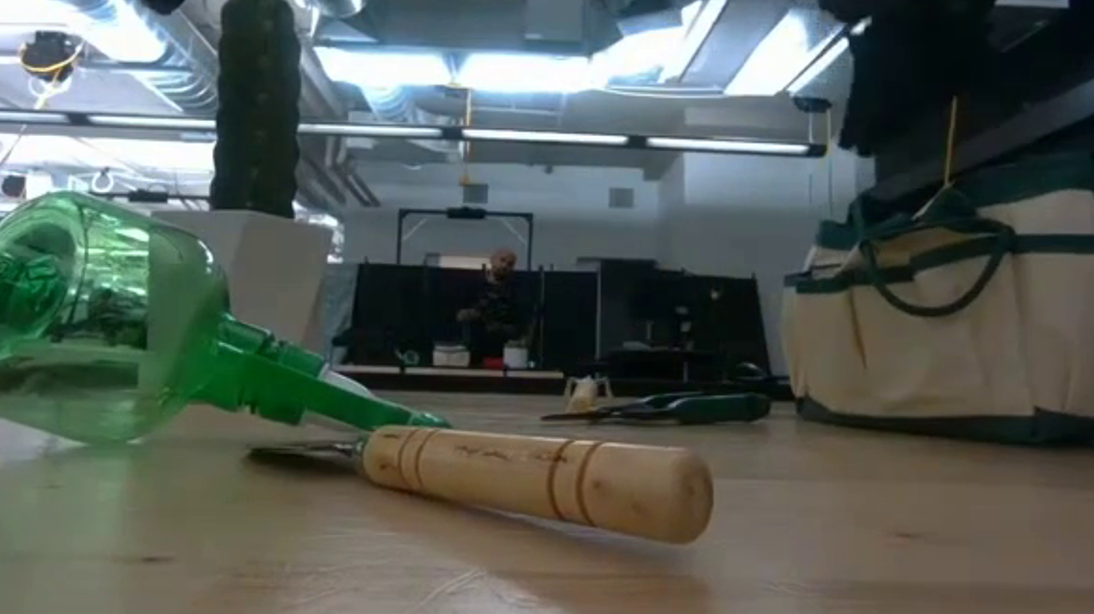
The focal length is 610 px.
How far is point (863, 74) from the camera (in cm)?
42.1
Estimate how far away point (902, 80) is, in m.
0.40
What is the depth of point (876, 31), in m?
0.40
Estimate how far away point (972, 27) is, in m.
0.39
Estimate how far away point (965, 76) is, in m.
0.47
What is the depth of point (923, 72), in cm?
39.5
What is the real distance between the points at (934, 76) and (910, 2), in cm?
11.3
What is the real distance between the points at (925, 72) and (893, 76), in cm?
1.8
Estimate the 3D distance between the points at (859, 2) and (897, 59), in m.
0.07
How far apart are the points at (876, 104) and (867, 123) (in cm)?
1.3
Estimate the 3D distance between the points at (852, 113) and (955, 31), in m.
0.09
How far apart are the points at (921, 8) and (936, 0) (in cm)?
1.3
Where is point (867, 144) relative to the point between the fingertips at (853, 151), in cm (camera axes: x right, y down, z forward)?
1.3, -0.7, 0.6
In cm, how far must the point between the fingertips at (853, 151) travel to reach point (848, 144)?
2.0
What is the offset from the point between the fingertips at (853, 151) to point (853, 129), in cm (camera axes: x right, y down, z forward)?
-1.1, -1.1, -2.1
